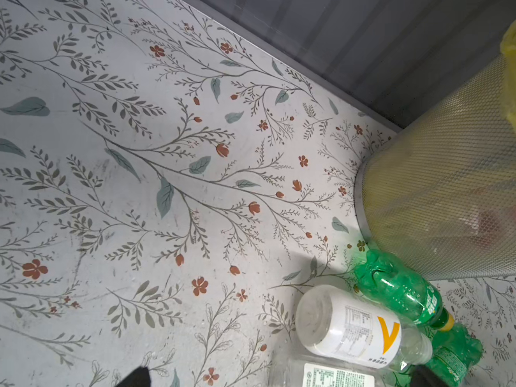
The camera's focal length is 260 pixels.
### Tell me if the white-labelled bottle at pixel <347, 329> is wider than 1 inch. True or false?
True.

